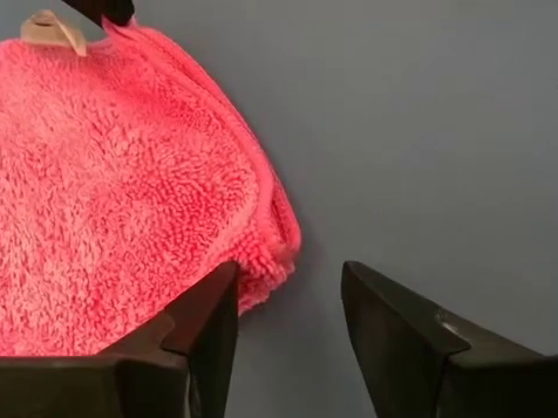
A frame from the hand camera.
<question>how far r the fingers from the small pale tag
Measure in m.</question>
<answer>0.148 m</answer>
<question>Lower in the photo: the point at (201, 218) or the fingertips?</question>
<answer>the fingertips</answer>
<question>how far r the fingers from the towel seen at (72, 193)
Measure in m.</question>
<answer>0.097 m</answer>
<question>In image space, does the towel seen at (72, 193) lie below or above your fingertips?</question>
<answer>above</answer>
